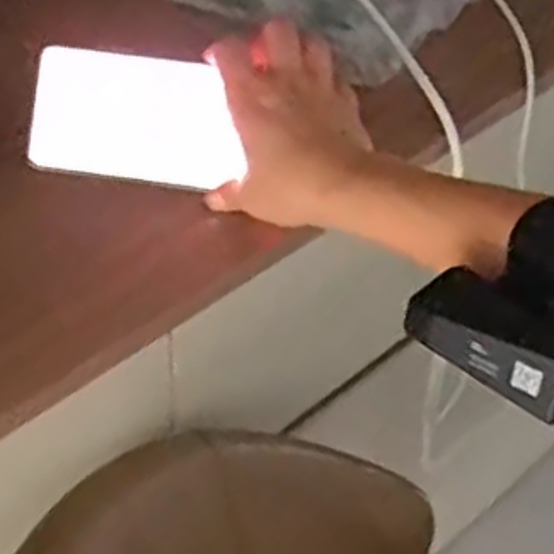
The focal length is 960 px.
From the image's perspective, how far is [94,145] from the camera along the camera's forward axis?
57.0 cm

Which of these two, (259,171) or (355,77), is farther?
(355,77)

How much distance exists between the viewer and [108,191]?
1.855ft

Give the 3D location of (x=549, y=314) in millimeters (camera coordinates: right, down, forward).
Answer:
(106, 14, 381)

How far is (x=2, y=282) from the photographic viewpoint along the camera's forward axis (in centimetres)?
52.0

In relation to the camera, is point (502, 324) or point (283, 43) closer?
point (502, 324)

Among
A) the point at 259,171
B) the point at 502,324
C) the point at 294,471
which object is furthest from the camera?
the point at 294,471

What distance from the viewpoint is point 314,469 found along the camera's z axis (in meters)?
0.64

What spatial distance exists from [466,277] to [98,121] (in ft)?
0.89

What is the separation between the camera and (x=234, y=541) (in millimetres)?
616

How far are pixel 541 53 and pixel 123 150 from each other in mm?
545

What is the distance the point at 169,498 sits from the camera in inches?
22.69

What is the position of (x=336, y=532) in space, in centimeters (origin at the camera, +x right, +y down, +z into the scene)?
(4.0, 17.5, 67.4)

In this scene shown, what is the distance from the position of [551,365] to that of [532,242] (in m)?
0.07

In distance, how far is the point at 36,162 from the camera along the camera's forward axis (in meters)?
0.57

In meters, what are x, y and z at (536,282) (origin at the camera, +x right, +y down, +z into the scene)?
(0.104, 0.002, 0.393)

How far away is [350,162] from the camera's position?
18.16 inches

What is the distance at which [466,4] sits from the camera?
0.68 m

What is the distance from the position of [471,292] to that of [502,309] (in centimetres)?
1.3

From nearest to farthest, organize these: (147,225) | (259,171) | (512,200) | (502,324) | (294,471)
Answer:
(502,324) → (512,200) → (259,171) → (147,225) → (294,471)

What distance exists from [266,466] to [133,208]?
18.4cm

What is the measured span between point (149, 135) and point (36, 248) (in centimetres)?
9.6

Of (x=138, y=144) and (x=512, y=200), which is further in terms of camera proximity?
(x=138, y=144)
